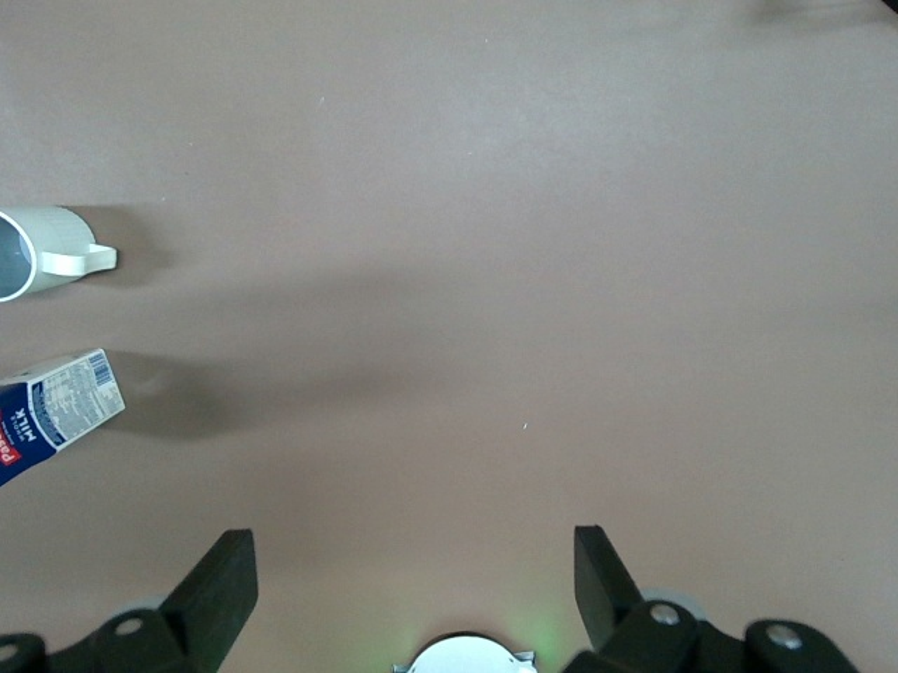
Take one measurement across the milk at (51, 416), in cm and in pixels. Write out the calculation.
Physical size: about 7.3 cm
Edge pixels: (25, 373), (68, 444)
Size in the image = sqrt((68 - 25)^2 + (444 - 373)^2) = 83 px
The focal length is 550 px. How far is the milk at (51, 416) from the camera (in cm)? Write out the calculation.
Distance = focal length * physical size / size in the image = 550 * 7.3 / 83 = 48.4 cm
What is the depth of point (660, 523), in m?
0.654
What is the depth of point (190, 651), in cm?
11.3
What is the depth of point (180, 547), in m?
0.642
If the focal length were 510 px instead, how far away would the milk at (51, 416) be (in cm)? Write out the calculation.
Distance = focal length * physical size / size in the image = 510 * 7.3 / 83 = 44.9 cm
